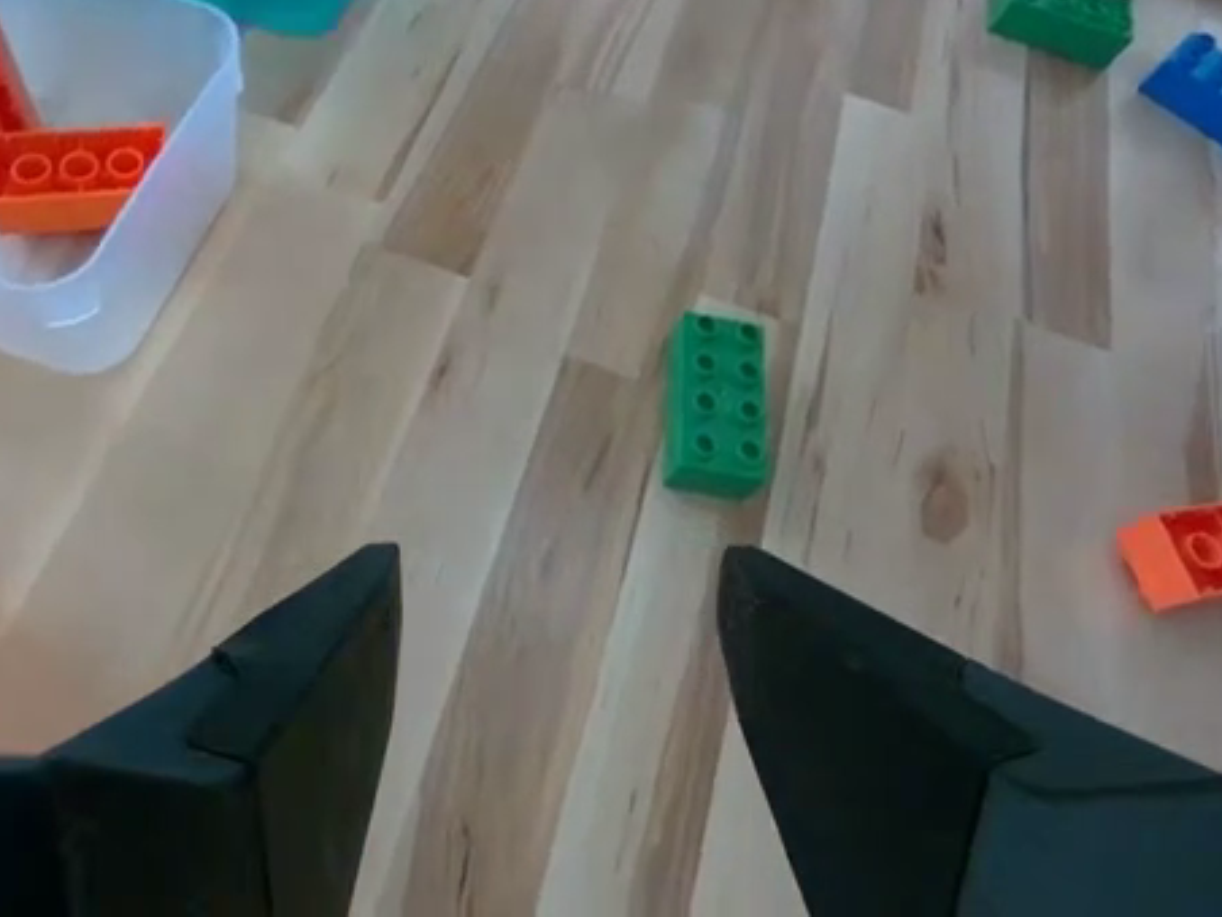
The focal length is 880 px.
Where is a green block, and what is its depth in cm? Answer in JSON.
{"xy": [715, 401], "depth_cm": 30.5}
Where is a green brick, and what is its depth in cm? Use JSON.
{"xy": [1058, 12], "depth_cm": 42.4}
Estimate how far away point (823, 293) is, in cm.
35.7
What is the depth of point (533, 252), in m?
0.347
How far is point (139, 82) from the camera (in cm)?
34.7
